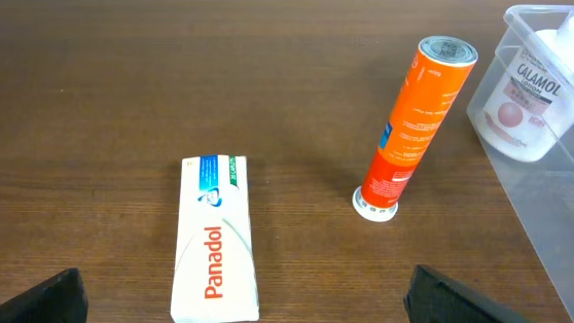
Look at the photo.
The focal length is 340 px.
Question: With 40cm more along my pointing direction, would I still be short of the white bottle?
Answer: no

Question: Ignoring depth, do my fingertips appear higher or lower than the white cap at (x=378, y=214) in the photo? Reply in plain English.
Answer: The fingertips are lower in the photo.

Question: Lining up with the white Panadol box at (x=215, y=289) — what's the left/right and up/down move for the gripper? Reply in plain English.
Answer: Just 2.0cm to the left and 8.0cm down.

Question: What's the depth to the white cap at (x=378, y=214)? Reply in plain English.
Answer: Roughly 25.8cm from the viewpoint.

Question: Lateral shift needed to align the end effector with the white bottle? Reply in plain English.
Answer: That's 22.3cm to the right.

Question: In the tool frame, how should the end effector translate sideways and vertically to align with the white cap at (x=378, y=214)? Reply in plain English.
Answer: Shift 9.9cm to the right and 7.4cm down.

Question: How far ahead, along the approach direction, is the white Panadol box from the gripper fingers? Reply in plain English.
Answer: Around 7.5cm to go.

